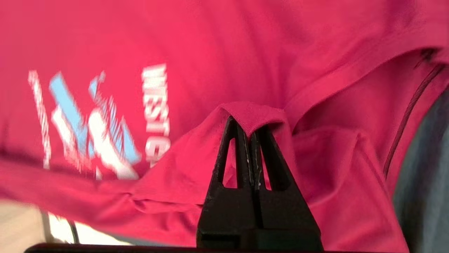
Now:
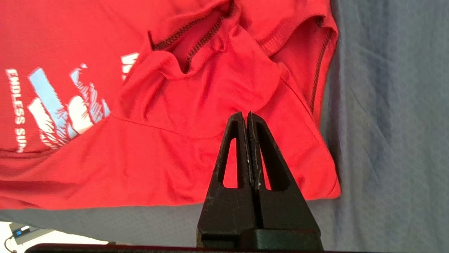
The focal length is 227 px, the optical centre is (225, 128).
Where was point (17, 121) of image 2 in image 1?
[42, 131]
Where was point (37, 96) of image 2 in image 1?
[58, 105]
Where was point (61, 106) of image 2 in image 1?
[81, 120]
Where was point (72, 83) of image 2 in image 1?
[91, 95]
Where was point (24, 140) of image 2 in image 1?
[49, 151]
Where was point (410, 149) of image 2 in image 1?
out of view
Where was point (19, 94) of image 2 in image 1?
[42, 101]
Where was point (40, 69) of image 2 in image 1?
[59, 76]
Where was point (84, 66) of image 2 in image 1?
[103, 74]
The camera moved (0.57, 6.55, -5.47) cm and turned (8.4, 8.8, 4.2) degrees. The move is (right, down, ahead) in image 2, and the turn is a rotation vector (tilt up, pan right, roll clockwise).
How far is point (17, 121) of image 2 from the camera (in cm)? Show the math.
Same point in image 1: (42, 131)
Lens distortion: small
Without the rotation = (42, 131) rotated by (-8.4, -8.8, -4.2) degrees = (-27, 185)
Shift in y = 185 - 121 = 64 px
Pixels from centre = 185 - 128 = 57 px
Depth = (focal length * move down - pixels from centre * move ahead) / shift = (227 * 6.55 - 57 * (-5.47)) / 64 = (1486.85 - (-311.79)) / 64 = 1798.64 / 64 = 28.1 cm
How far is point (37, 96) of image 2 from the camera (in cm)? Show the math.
Same point in image 1: (58, 105)
Lens distortion: small
Without the rotation = (58, 105) rotated by (-8.4, -8.8, -4.2) degrees = (-3, 153)
Shift in y = 153 - 96 = 57 px
Pixels from centre = 153 - 128 = 25 px
Depth = (focal length * move down - pixels from centre * move ahead) / shift = (227 * 6.55 - 25 * (-5.47)) / 57 = (1486.85 - (-136.75)) / 57 = 1623.6 / 57 = 28.5 cm
